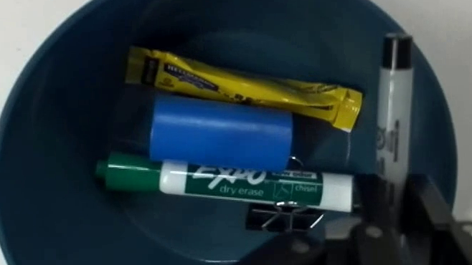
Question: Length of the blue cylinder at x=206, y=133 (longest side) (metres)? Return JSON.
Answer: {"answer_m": 0.060}

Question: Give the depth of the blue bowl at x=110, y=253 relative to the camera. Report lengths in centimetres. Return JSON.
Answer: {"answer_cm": 23.6}

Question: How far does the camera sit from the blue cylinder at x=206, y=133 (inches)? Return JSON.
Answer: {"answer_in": 8.8}

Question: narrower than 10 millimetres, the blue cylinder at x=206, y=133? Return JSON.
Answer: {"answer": false}

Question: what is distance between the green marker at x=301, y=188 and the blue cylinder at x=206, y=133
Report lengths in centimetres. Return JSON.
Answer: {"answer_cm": 5.2}

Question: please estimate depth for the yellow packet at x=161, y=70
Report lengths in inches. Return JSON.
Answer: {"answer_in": 8.9}

